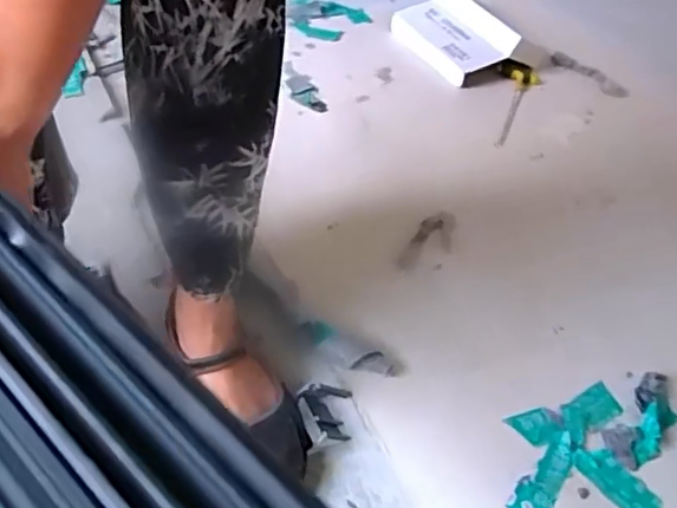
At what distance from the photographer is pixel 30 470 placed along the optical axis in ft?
0.735

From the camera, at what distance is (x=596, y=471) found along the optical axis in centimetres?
75.3

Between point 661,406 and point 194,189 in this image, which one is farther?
point 661,406

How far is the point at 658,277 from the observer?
3.541ft

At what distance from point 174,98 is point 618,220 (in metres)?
0.824

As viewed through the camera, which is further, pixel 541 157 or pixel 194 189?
pixel 541 157

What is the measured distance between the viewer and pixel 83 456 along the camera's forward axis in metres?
0.225

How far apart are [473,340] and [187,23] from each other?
24.14 inches

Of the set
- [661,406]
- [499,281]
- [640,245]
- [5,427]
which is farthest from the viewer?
[640,245]

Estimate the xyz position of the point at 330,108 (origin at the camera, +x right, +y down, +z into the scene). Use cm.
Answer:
(-1.6, -23.5, 112.9)

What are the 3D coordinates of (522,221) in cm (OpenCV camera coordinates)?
(27.1, -4.9, 106.9)

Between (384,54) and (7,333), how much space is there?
1.115m

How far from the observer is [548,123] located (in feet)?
3.858

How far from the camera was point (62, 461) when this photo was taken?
0.738 feet

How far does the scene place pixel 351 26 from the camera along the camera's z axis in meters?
1.322

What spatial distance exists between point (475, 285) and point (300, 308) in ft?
0.948

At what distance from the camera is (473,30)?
4.101ft

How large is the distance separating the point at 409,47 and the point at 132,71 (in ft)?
2.583

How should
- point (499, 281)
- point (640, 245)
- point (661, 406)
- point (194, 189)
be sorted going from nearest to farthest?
point (194, 189) → point (661, 406) → point (499, 281) → point (640, 245)

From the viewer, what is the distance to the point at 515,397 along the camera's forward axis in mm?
933

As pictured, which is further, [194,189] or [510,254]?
[510,254]

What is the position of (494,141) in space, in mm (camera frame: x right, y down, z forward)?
(243, -179, 1129)

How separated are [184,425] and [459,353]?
2.408ft
